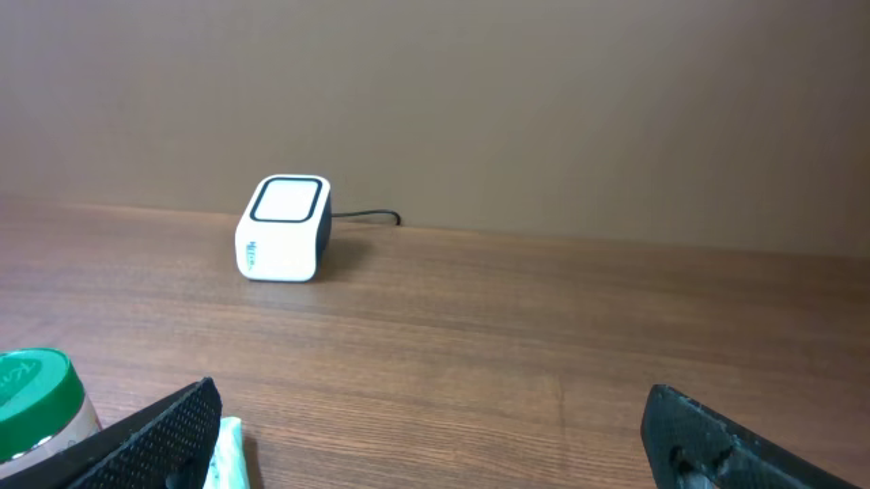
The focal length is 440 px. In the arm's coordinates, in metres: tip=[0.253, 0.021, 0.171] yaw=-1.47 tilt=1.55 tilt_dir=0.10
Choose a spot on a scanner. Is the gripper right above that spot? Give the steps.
Scanner: pixel (284, 227)
Where the gripper would land: below the picture
Error right in the picture: about -0.159 m
Error up in the picture: about 0.368 m
Picture right, in the arm's axes = (cos(yaw), sin(yaw)) = (cos(-1.47), sin(-1.47)) = (0.101, -0.995)
Picture up, in the arm's axes = (-sin(yaw), cos(yaw)) = (0.995, 0.101)
Move = error right * picture right + error up * picture up = -0.159 * (0.101, -0.995) + 0.368 * (0.995, 0.101) = (0.350, 0.195) m
Goal = tip + move = (0.253, 0.021) + (0.350, 0.195) = (0.603, 0.216) m
Length of the move = sqrt(0.350^2 + 0.195^2) = 0.401 m
Lined up (within 0.02 m)? 0.401 >= 0.02, so no
